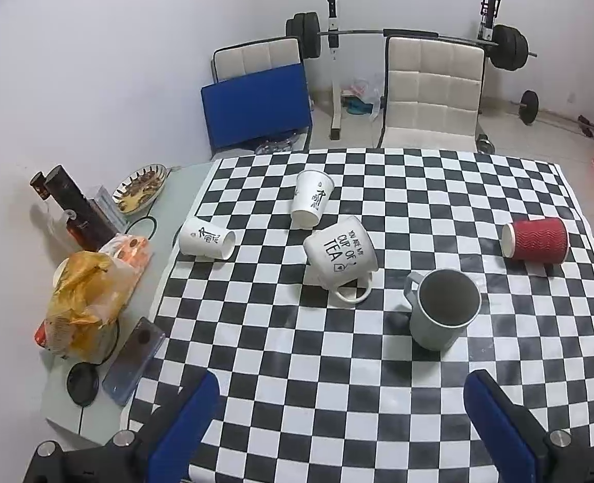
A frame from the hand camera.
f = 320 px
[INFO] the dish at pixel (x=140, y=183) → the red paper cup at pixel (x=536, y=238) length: 40 inches
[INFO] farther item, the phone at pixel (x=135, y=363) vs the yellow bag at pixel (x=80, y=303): the phone
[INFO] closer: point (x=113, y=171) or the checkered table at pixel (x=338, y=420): the checkered table at pixel (x=338, y=420)
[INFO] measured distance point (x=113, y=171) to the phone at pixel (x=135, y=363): 24 inches
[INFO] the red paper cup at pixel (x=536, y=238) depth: 18 inches
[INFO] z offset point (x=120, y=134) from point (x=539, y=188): 9 inches
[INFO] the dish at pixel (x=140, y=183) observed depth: 34 inches
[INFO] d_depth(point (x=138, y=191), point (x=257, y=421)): 16 inches
